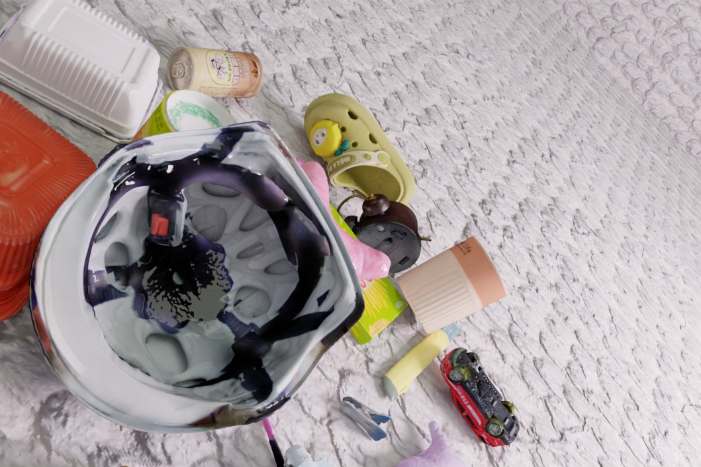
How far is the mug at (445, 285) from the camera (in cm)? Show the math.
Edges: (410, 307), (493, 263)
Real size ≈ 11.5 cm
Size in pixels = sqrt((493 - 410)^2 + (307 - 263)^2) = 94 px
Focal length ≈ 610 px
Depth = focal length * real size / size in pixels = 610 * 11.5 / 94 = 74.6 cm
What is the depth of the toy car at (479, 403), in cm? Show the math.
Edges: (446, 354), (511, 443)
Real size ≈ 12.9 cm
Size in pixels = sqrt((511 - 446)^2 + (443 - 354)^2) = 110 px
Depth = focal length * real size / size in pixels = 610 * 12.9 / 110 = 71.5 cm
